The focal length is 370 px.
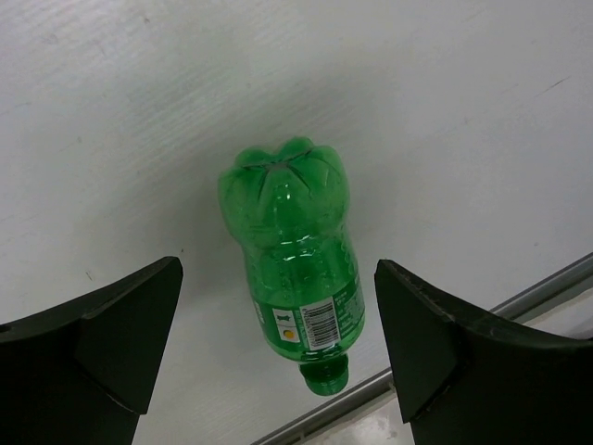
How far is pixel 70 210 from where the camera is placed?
186mm

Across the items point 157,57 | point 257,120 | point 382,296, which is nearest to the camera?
point 382,296

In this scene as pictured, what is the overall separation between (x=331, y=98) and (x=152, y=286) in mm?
130

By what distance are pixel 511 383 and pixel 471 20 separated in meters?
0.20

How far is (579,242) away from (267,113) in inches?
10.63

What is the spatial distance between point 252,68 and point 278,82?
0.01m

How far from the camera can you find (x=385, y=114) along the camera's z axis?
20.1 centimetres

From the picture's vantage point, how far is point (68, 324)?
79mm

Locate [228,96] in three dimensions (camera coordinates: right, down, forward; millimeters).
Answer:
(-30, -63, 178)

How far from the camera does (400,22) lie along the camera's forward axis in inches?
7.12

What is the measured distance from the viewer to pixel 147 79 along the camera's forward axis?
0.549 ft

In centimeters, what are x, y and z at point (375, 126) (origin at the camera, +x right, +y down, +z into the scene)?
(4.8, -5.5, 20.3)

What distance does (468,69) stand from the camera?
0.20m

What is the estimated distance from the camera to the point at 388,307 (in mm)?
131

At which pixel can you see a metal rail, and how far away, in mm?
(539, 298), 302 mm

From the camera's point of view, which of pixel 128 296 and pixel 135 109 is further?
pixel 135 109

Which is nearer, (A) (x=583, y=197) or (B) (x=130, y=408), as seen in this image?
(B) (x=130, y=408)

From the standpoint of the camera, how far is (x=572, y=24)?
202 mm
